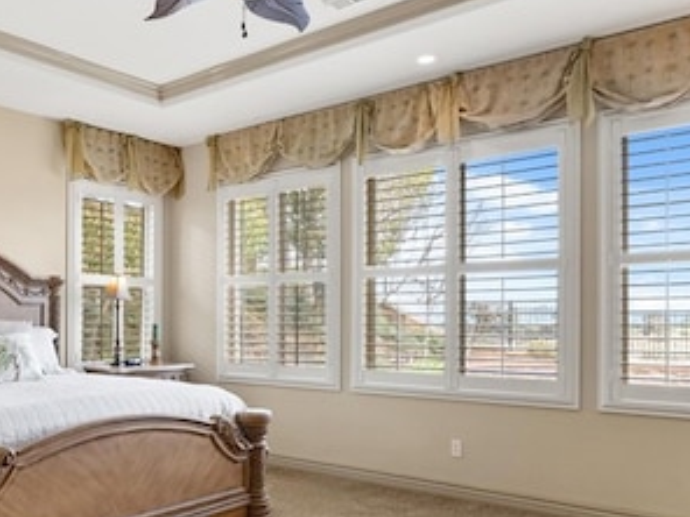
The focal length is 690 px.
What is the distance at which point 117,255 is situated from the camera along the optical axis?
577 centimetres

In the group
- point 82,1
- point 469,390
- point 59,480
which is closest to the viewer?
point 59,480

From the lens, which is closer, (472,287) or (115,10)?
(115,10)

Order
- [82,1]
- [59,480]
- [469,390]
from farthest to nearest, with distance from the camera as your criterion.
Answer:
[469,390] → [82,1] → [59,480]

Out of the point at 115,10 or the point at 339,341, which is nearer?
the point at 115,10

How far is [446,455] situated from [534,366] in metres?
0.84

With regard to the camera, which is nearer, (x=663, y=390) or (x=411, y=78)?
(x=663, y=390)

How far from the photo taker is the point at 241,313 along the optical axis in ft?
19.2

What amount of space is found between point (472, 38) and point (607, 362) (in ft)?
6.68

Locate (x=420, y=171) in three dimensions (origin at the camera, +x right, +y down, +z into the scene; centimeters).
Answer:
(50, -59, 507)

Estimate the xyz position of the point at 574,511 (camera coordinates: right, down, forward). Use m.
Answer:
(1.34, 1.52, 4.19)

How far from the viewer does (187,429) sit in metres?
3.42

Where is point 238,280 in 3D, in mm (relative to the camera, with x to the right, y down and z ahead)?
(-940, 206, 5885)

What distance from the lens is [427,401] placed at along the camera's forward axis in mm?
4796

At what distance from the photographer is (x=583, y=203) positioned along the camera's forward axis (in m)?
4.39

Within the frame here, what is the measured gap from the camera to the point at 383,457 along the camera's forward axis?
4925 mm

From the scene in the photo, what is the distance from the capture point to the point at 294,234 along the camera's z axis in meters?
5.62

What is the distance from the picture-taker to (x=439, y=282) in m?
4.91

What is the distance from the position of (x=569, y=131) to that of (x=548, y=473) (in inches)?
81.7

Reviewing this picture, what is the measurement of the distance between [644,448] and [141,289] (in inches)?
161

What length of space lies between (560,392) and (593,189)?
4.00 feet

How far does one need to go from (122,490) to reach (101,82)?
9.54ft

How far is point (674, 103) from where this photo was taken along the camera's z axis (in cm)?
418
